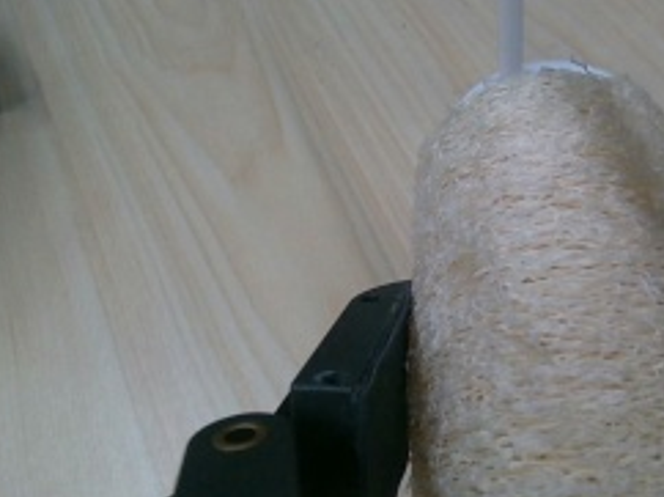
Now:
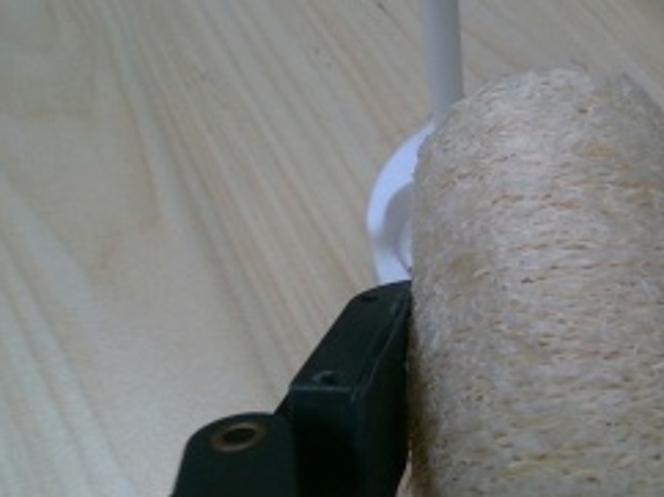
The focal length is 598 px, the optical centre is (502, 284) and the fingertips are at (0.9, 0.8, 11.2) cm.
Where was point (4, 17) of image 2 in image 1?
[167, 1]
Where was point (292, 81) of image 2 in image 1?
[385, 48]
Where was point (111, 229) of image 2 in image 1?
[248, 152]
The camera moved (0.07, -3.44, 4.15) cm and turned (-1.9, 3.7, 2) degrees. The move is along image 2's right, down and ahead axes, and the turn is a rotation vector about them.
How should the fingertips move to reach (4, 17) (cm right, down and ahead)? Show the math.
Same point in image 1: (167, 1)
Lens distortion: small
Without the rotation = (167, 1) rotated by (1.9, -3.7, -2) degrees = (97, -23)
Shift in x = 97 - 4 = 93 px
Pixels from centre = 97 - 502 = -405 px
Depth = (focal length × move right - pixels from centre × move ahead) / shift = (598 × 0.07 - (-405) × 4.15) / 93 = (41.86 - (-1680.75)) / 93 = 1722.61 / 93 = 18.5 cm
Right of the camera ≈ -15.6 cm
Down from the camera ≈ -8.3 cm
From the fingertips = (right, down, depth) - fingertips = (-15.6, -8.3, 18.5) - (0.9, 0.8, 11.2) = (-16.5, -9.1, 7.3) cm
Would closing now pinch that exact spot? no
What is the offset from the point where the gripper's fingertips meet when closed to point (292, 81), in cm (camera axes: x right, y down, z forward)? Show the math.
Same point in image 1: (385, 48)
Lens distortion: small
Without the rotation = (385, 48) rotated by (1.9, -3.7, -2) degrees = (334, 26)
Shift in y = 26 - 81 = -55 px
Pixels from centre = 26 - 284 = -258 px
Depth = (focal length × move down - pixels from centre × move ahead) / shift = (598 × (-3.44) - (-258) × 4.15) / (-55) = (-2057.12 - (-1070.7)) / (-55) = -986.42 / (-55) = 17.9 cm
Right of the camera = (x - centre x) × depth / focal length = (292 - 502) × 17.9 / 598 = -6.3 cm
Down from the camera = (y - centre y) × depth / focal length = (81 - 284) × 17.9 / 598 = -6.1 cm
From the fingertips = (right, down, depth) - fingertips = (-6.3, -6.1, 17.9) - (0.9, 0.8, 11.2) = (-7.2, -6.9, 6.7) cm
Would closing now pinch that exact spot? no
